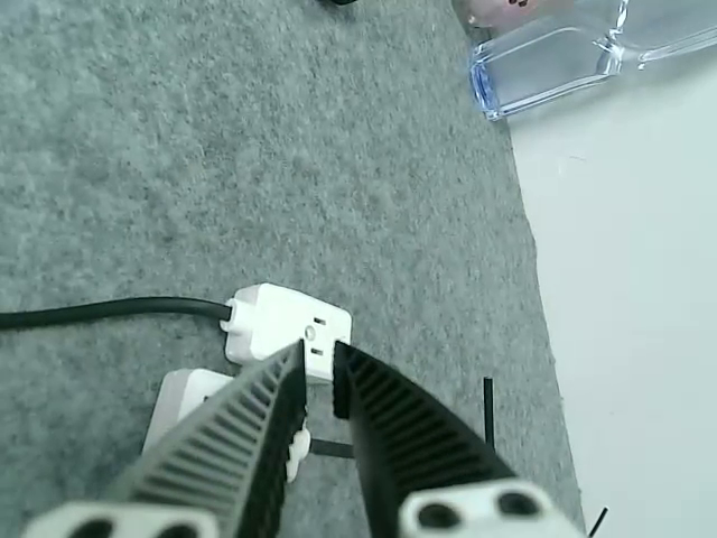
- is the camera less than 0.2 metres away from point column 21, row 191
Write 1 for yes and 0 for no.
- 1
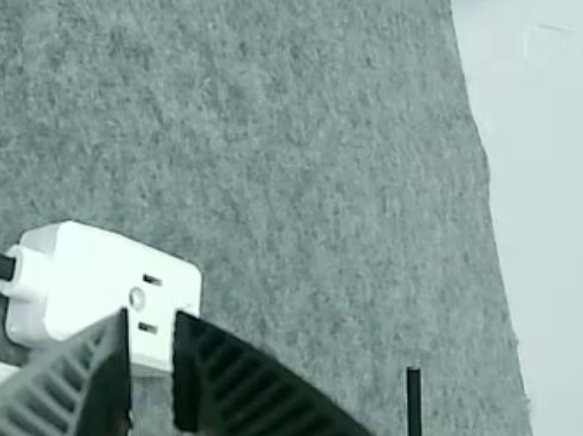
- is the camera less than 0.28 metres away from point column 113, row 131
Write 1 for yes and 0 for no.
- 1
